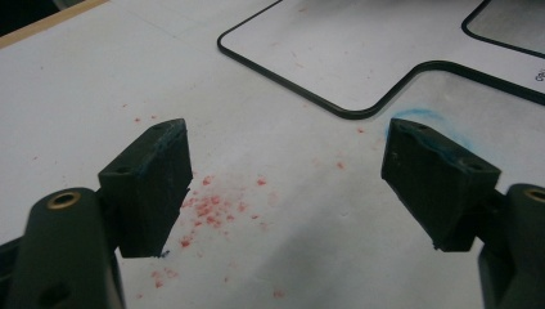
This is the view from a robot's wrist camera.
What is the depth value of the surface at [363, 159] in centimeters? A rough figure will do. Digits only. 16
How far back from the lens is the surface at [328, 81] in centimeters? A rough figure will do. Digits only. 20
Which sits closer to the camera, the surface at [58, 220] or the surface at [31, 126], in this frame? surface at [58, 220]
depth from camera for the surface at [294, 58]
Give it in centimeters. A rough figure will do. Digits only. 22
Now determine: the surface at [444, 17] or the surface at [348, 93], which is farther from the camera? surface at [444, 17]
Between the surface at [363, 159] and the surface at [444, 17], how far is it in centimeters? A rough figure will do. Digits only. 16
What is the direct line distance between the surface at [294, 58] and the surface at [328, 81] in centimeters? A rough figure will do. Digits only. 4
